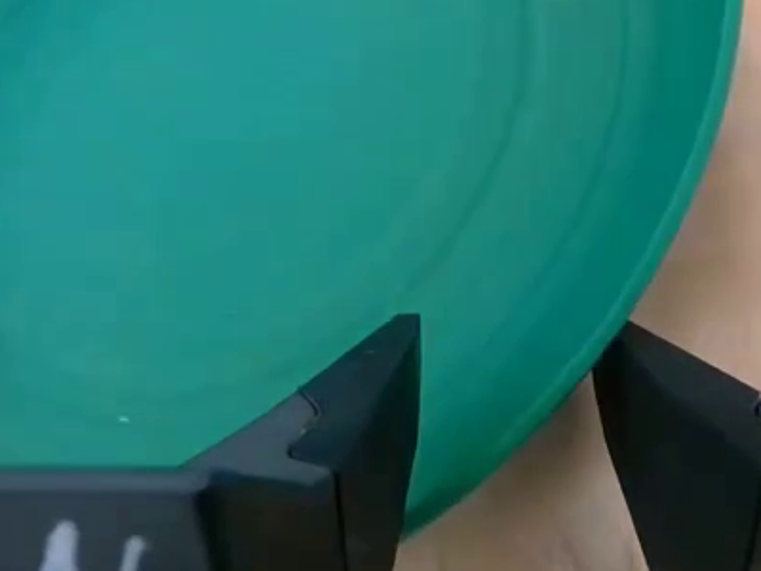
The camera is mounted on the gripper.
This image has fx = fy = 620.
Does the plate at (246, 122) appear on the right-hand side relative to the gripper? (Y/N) N
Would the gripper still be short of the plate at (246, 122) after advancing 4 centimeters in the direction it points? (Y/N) Y
